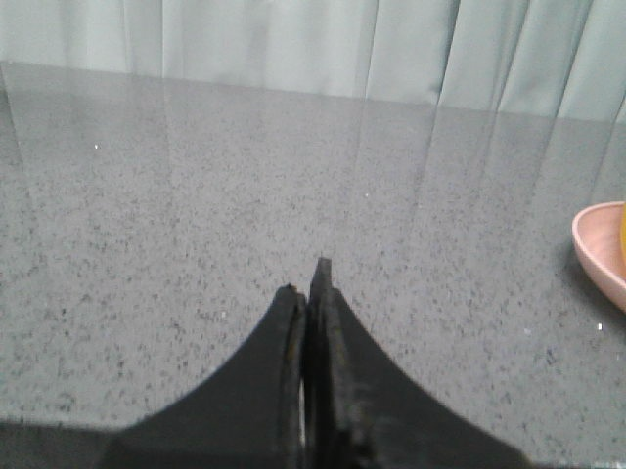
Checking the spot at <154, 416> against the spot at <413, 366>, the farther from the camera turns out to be the spot at <413, 366>.
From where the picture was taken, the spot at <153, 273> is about 274 millimeters away.
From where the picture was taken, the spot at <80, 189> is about 368 millimeters away.
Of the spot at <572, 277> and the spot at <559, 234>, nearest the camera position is the spot at <572, 277>.
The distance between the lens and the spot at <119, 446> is 53 millimeters.
